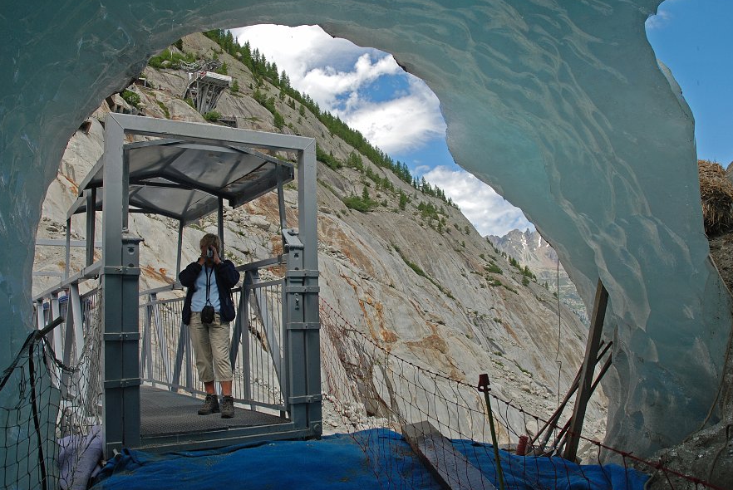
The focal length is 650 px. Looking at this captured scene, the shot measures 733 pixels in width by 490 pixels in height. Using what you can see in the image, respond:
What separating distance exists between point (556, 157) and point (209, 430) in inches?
141

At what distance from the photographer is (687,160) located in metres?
4.79

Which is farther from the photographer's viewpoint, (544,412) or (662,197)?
(544,412)

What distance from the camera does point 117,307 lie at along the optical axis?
508 cm

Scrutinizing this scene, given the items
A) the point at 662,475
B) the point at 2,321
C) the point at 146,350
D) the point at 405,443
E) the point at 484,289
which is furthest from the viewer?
the point at 484,289

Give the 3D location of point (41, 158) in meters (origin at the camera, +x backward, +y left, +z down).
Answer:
(-4.53, 2.27, -0.61)

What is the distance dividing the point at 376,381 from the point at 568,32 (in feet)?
41.7

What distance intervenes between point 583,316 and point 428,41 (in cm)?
7050

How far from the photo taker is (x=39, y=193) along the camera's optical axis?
4641mm

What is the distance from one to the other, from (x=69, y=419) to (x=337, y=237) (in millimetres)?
16292

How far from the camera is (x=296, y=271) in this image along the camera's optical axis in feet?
19.0

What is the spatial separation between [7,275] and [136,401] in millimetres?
1598

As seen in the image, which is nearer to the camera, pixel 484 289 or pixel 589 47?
pixel 589 47

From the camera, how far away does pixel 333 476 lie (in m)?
4.41

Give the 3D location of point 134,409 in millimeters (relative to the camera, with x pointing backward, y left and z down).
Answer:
(-5023, 1790, 1271)

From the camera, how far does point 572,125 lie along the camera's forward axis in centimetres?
497

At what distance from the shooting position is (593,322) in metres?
5.75

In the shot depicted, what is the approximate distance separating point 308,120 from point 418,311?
1771 centimetres

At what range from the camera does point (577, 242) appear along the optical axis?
5.71m

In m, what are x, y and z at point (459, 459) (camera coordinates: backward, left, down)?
(-4.69, -0.66, 1.53)

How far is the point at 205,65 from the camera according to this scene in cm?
2777

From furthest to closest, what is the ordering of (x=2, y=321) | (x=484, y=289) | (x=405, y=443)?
(x=484, y=289) > (x=405, y=443) > (x=2, y=321)
